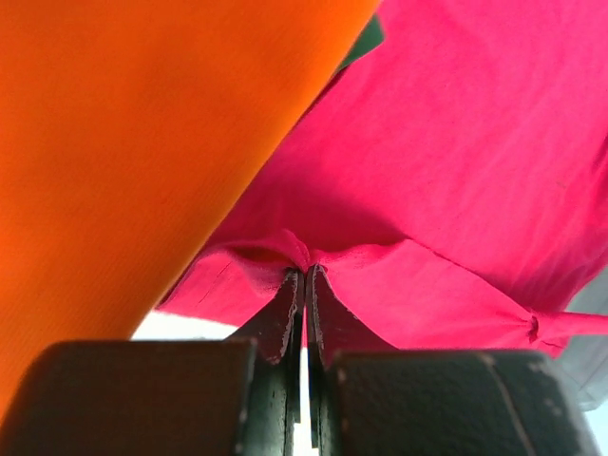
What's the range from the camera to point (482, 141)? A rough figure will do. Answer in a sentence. Point (482, 141) lies at roughly 0.26 metres from the camera.
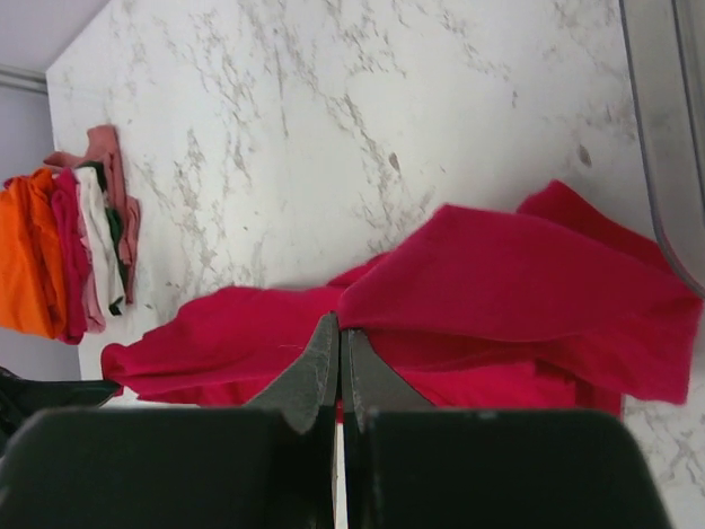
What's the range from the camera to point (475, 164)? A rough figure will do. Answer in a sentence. Point (475, 164) lies at roughly 0.29 metres from the camera.
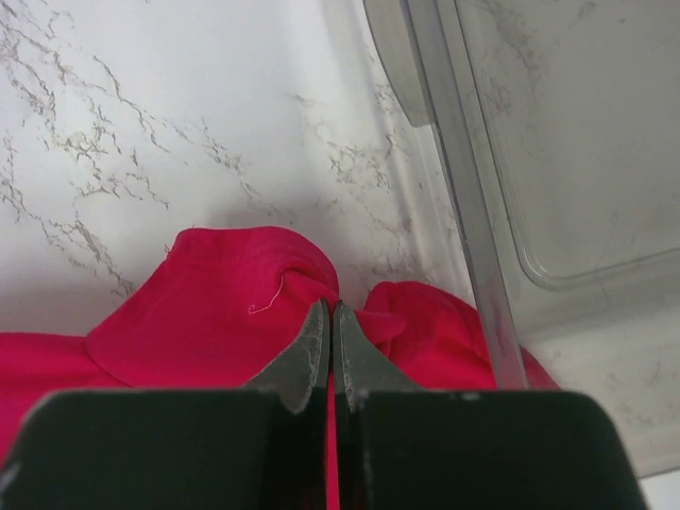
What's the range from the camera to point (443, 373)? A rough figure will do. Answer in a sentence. Point (443, 373) lies at roughly 0.23 metres from the camera.
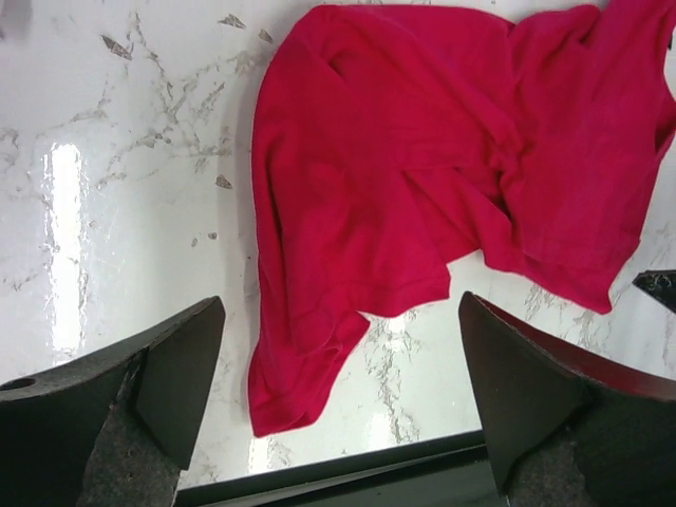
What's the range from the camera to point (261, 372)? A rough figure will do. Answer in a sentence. Point (261, 372) lies at roughly 0.28 metres from the camera.
